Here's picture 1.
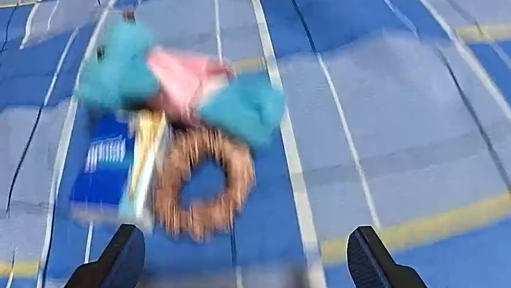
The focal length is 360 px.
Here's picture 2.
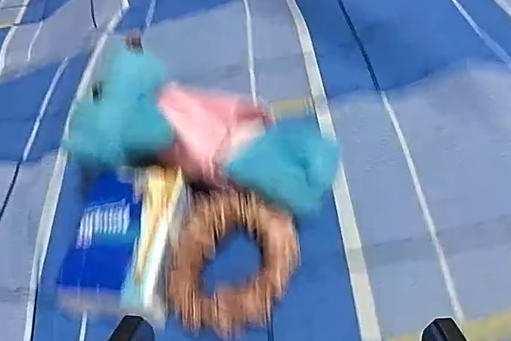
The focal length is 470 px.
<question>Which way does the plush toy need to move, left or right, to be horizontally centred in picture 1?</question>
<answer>right</answer>
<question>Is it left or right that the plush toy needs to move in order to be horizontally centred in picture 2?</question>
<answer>right</answer>
